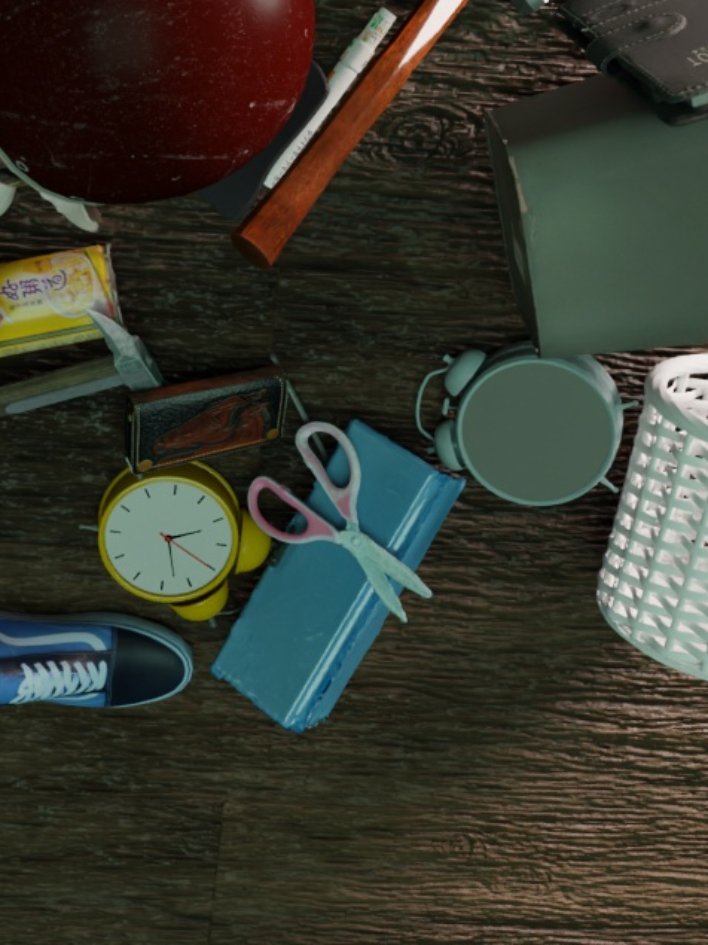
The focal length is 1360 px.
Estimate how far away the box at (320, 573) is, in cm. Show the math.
Edges: (387, 437), (282, 727)
Actual span ~ 24.4 cm
Span in the image = sqrt((387 - 282)**2 + (727 - 437)**2) = 308 px
Distance from the camera = focal length * actual span / span in the image = 1360 * 24.4 / 308 = 107.7 cm
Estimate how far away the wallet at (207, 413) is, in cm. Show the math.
Edges: (129, 435), (287, 404)
Actual span ~ 12.1 cm
Span in the image = sqrt((287 - 129)**2 + (435 - 404)**2) = 161 px
Distance from the camera = focal length * actual span / span in the image = 1360 * 12.1 / 161 = 102.2 cm
